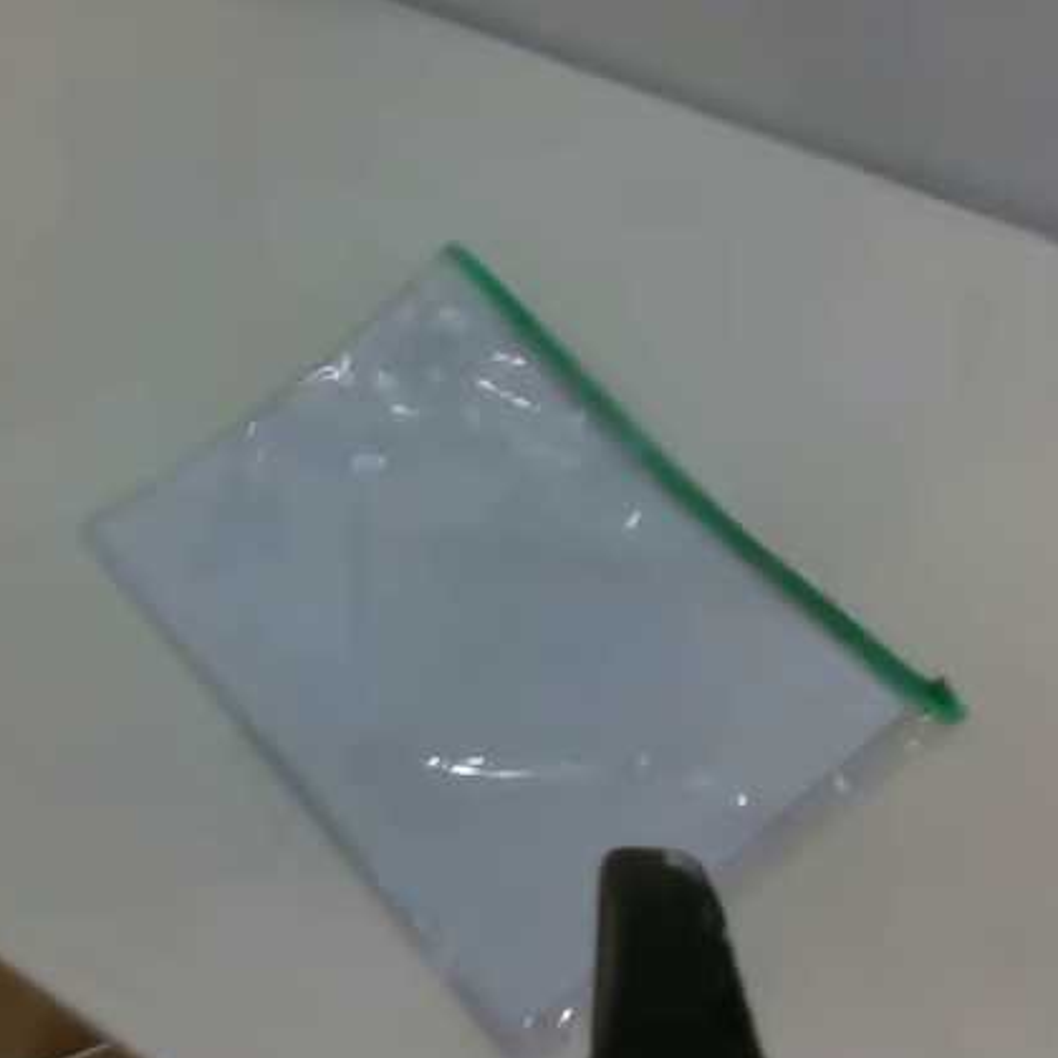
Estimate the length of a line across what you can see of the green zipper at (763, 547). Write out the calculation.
Actual size ≈ 29.9 cm
Edge pixels: (482, 294), (955, 720)
Apparent size = √((955 − 482)² + (720 − 294)²) = 637 px
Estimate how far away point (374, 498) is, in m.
0.70
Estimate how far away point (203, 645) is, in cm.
66.6
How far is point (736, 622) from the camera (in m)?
0.65
